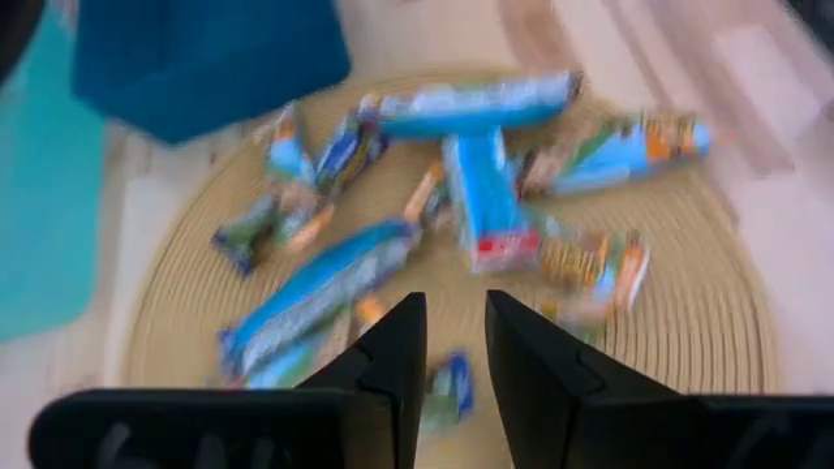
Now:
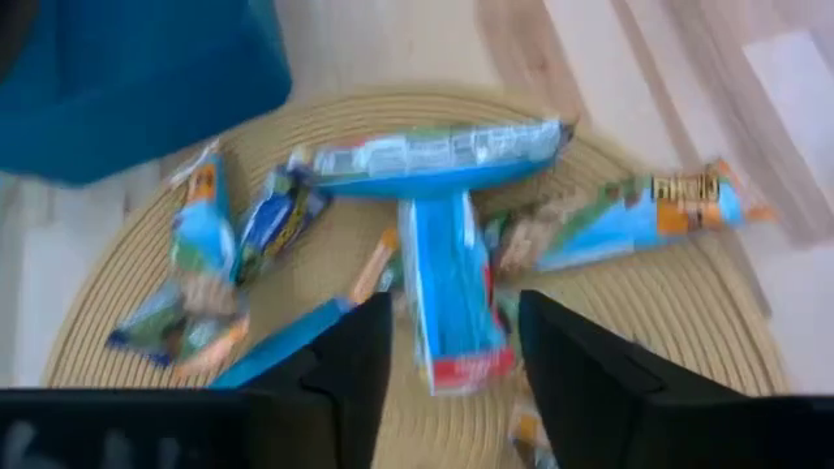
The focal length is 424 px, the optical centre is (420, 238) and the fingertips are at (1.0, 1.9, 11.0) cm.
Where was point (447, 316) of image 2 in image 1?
[487, 207]
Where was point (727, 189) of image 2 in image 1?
[699, 126]
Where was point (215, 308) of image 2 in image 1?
[306, 201]
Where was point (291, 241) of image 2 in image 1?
[355, 174]
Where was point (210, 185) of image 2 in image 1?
[291, 131]
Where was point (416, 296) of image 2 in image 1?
[462, 198]
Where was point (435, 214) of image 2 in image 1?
[474, 145]
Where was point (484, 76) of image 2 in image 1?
[505, 58]
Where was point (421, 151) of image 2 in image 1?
[463, 98]
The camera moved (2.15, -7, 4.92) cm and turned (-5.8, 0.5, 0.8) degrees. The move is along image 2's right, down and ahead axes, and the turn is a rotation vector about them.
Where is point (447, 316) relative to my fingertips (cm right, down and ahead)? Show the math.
Match in image 1: (487, 207)
Lens distortion: small
With the camera's turn undone = (487, 207) rotated by (5.8, -0.5, -0.8) degrees = (483, 163)
Shift in y = 163 - 316 = -153 px
Pixels from centre = 163 - 238 = -75 px
Depth = (focal length * move down - pixels from centre * move ahead) / shift = (424 * (-7) - (-75) * 4.92) / (-153) = (-2968 - (-369)) / (-153) = -2599 / (-153) = 17.0 cm
Right of the camera = (x - centre x) * depth / focal length = (447 - 420) * 17.0 / 424 = 1.1 cm
Down from the camera = (y - centre y) * depth / focal length = (316 - 238) * 17.0 / 424 = 3.1 cm
From the fingertips = (right, down, depth) - fingertips = (1.1, 3.1, 17.0) - (1.0, 1.9, 11.0) = (0.1, 1.2, 6.0) cm
Would closing now pinch that exact spot? no
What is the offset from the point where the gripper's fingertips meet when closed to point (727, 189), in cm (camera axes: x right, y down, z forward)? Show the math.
Match in image 1: (699, 126)
Lens distortion: small
With the camera's turn undone = (699, 126) rotated by (5.8, -0.5, -0.8) degrees = (701, 75)
Shift in y = 75 - 189 = -114 px
Pixels from centre = 75 - 238 = -163 px
Depth = (focal length * move down - pixels from centre * move ahead) / shift = (424 * (-7) - (-163) * 4.92) / (-114) = (-2968 - (-801.96)) / (-114) = -2166.04 / (-114) = 19.0 cm
Right of the camera ≈ 14.0 cm
Down from the camera ≈ -2.2 cm
From the fingertips = (right, down, depth) - fingertips = (14.0, -2.2, 19.0) - (1.0, 1.9, 11.0) = (13.0, -4.1, 8.0) cm
Would closing now pinch that exact spot? no
